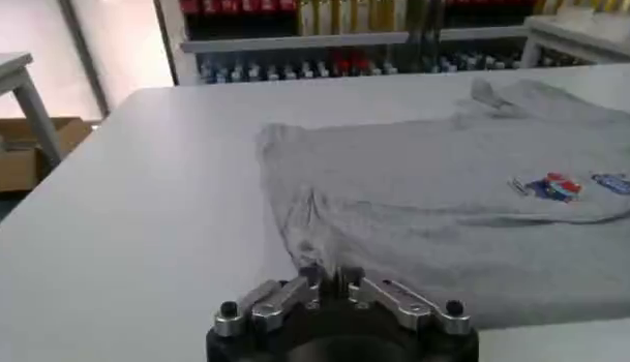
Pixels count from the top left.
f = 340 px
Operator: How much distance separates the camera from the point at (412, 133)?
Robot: 48.0 cm
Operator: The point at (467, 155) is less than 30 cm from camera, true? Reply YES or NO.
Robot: NO
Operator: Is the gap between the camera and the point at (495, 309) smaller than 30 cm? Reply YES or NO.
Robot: YES
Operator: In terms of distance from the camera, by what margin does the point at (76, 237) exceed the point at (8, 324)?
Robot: 7.3 cm
